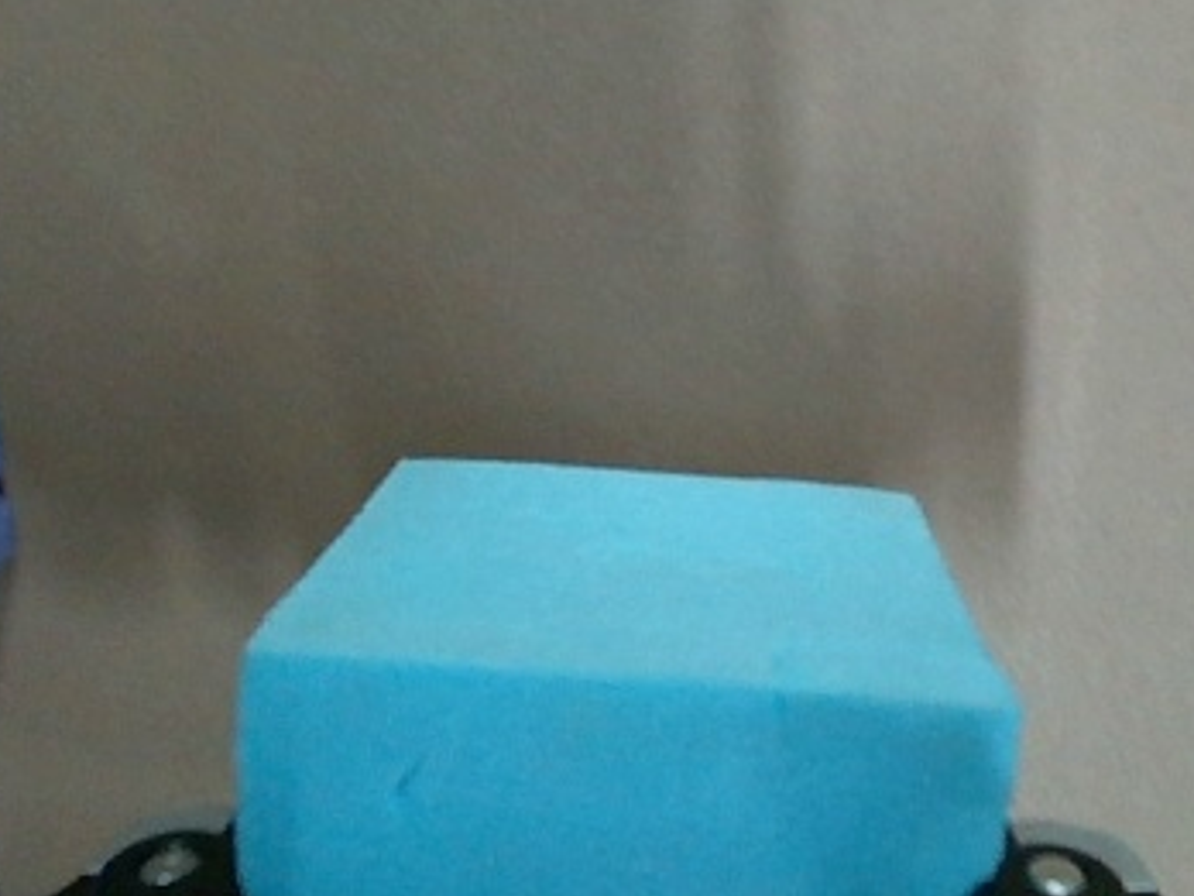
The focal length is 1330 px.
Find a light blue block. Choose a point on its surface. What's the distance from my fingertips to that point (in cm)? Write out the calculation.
Where the fingertips would meet: pixel (644, 785), depth ≈ 16.4 cm
Light blue block: pixel (629, 763), depth ≈ 10.4 cm
Ahead = object depth - fingertip depth = 10.4 - 16.4 = -6.0 cm
Right of the fingertips ≈ 0.3 cm
Down from the fingertips ≈ -2.5 cm
Straight-line distance = √(ahead² + right² + down²) = √((-6.0)² + 0.3² + (-2.5)²) = 6.5 cm
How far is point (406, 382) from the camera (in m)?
0.172
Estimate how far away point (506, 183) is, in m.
0.169
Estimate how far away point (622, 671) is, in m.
0.105
